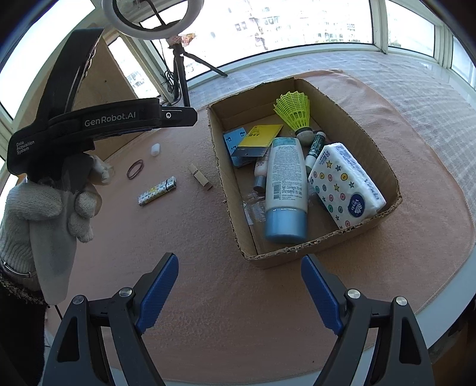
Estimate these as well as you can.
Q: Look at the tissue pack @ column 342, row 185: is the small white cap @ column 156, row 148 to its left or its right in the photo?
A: left
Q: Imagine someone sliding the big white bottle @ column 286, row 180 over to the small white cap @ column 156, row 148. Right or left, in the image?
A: left
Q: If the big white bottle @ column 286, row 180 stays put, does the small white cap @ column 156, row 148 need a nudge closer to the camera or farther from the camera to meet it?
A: closer
